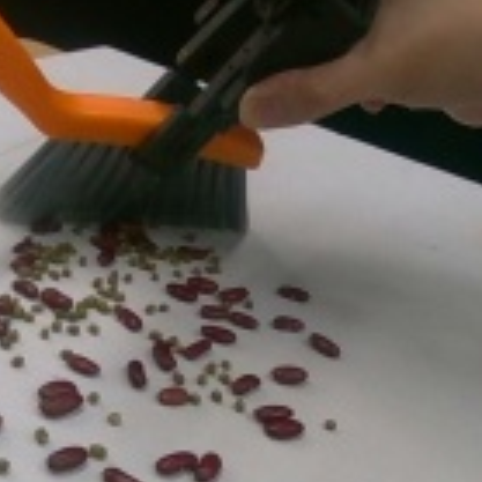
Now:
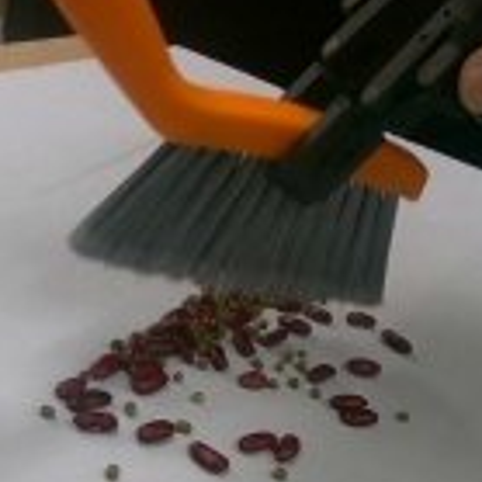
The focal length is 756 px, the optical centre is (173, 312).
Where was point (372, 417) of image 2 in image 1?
[299, 428]
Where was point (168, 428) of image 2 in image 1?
[81, 454]
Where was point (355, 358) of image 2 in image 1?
[281, 366]
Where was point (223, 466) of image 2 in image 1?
out of view
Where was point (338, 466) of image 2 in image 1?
out of view
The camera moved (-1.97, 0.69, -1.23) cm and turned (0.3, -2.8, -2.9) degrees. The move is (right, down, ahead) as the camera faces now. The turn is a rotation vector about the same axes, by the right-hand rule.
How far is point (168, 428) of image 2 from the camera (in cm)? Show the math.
Same point in image 1: (81, 454)
Lens distortion: small
With the camera's turn undone = (81, 454) rotated by (-0.3, 2.8, 2.9) degrees = (111, 453)
Shift in x = 111 - 168 = -57 px
Pixels from centre = 111 - 173 = -62 px
Depth = (focal length * move right - pixels from centre * move ahead) / shift = (756 * (-1.97) - (-62) * (-1.23)) / (-57) = (-1489.32 - 76.26) / (-57) = -1565.58 / (-57) = 27.5 cm
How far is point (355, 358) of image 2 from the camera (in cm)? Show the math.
Same point in image 1: (281, 366)
Lens distortion: small
With the camera's turn undone = (281, 366) rotated by (-0.3, 2.8, 2.9) degrees = (316, 377)
Shift in x = 316 - 355 = -39 px
Pixels from centre = 316 - 173 = 143 px
Depth = (focal length * move right - pixels from centre * move ahead) / shift = (756 * (-1.97) - 143 * (-1.23)) / (-39) = (-1489.32 - (-175.89)) / (-39) = -1313.43 / (-39) = 33.7 cm
